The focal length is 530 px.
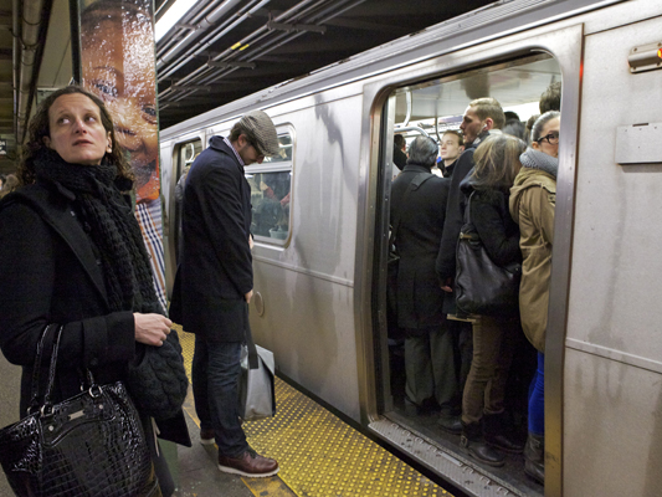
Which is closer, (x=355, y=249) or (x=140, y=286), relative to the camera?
(x=140, y=286)

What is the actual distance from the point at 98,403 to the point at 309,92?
2.50 metres

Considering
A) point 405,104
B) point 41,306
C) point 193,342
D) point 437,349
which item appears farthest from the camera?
point 405,104

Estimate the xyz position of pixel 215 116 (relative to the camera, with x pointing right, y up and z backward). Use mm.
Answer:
(-1035, 1185, -4741)

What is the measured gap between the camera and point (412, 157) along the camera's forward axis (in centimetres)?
326

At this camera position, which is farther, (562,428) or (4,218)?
(562,428)

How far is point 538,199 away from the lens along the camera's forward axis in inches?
91.7

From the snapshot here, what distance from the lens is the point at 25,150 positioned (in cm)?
150

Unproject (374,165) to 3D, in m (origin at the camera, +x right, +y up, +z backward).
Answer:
(0.23, 0.44, -2.86)

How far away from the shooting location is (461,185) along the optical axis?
2694 millimetres

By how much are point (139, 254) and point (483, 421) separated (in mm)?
2055

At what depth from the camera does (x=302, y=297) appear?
356cm

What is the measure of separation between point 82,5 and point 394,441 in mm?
2694

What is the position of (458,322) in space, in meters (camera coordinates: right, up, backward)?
(0.78, -0.45, -3.29)

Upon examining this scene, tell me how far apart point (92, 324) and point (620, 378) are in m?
1.67

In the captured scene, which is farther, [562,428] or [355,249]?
[355,249]

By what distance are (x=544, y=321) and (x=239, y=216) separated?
4.71ft

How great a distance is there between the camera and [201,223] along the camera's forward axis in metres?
2.58

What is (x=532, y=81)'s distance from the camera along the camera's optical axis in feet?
16.4

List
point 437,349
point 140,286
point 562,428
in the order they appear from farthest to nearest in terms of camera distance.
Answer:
point 437,349, point 562,428, point 140,286

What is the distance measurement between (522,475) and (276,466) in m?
1.20

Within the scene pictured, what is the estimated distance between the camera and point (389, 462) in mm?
2693

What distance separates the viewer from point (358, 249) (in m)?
2.94
